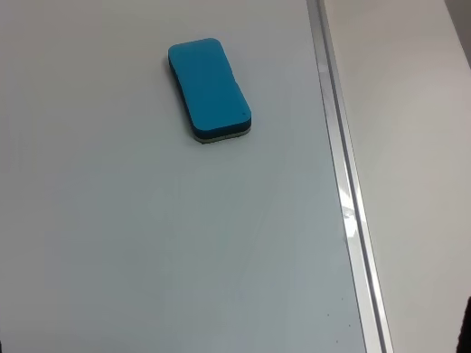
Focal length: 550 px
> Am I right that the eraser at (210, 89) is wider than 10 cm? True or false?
False
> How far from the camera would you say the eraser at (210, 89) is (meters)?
Approximately 0.492 m.
